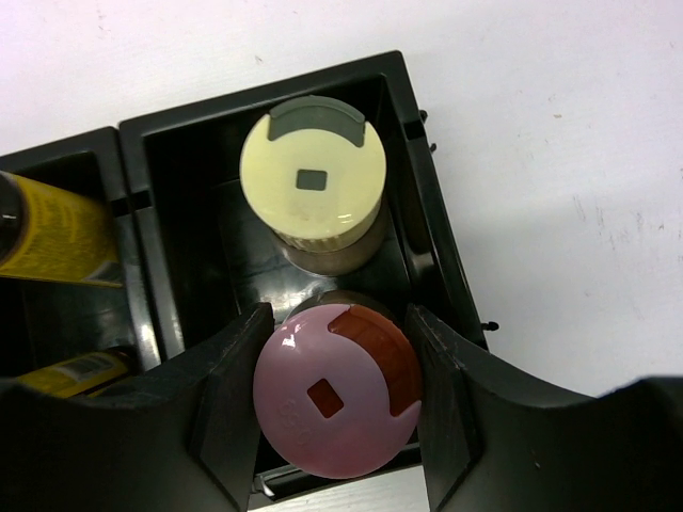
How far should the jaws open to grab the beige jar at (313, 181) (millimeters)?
45

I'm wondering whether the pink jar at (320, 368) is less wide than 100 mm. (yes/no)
yes

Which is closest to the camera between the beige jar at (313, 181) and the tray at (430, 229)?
beige jar

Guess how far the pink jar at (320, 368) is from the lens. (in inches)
4.8

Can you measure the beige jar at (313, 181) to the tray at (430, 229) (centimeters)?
5.5

